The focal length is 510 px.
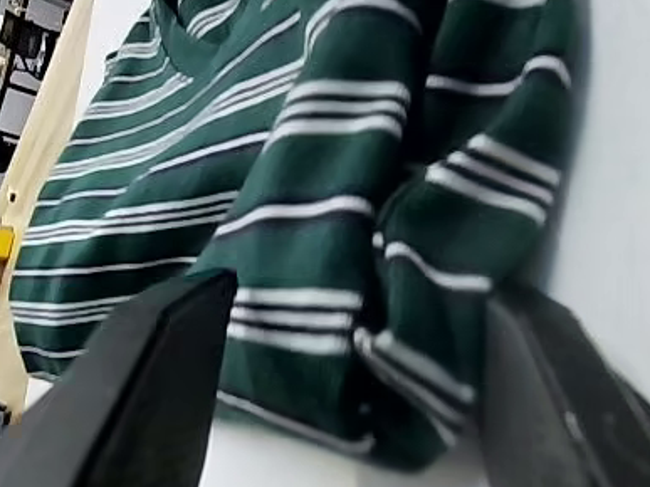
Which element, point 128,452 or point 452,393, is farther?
point 452,393

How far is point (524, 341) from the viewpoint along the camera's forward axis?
0.069 meters

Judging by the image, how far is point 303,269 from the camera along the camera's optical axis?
0.330 feet

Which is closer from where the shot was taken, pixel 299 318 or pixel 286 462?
pixel 299 318

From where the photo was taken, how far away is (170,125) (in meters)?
0.231

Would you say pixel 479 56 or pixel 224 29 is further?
pixel 224 29

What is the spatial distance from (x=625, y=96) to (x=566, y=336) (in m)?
0.043

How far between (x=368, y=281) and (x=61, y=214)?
0.743 ft

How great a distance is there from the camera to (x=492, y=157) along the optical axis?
85mm

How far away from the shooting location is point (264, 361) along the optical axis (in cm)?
10.3

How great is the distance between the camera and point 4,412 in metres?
0.514

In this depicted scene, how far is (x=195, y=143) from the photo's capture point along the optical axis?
17.8cm

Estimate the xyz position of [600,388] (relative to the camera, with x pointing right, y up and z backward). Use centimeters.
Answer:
(3.3, -1.8, -6.2)

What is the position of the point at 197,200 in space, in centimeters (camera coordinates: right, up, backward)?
(-4.2, 1.4, -16.8)

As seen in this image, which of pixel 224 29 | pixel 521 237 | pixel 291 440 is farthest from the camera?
pixel 224 29

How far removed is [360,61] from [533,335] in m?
0.067

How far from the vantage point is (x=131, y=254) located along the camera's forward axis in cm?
18.3

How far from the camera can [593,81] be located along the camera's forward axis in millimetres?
87

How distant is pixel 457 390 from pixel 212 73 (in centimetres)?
17.2

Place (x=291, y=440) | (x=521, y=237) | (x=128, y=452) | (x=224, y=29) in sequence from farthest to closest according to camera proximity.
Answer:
(x=224, y=29) > (x=291, y=440) > (x=521, y=237) > (x=128, y=452)

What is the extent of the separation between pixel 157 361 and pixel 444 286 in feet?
0.156

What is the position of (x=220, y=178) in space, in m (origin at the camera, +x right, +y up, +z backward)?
(-0.034, 0.021, -0.163)
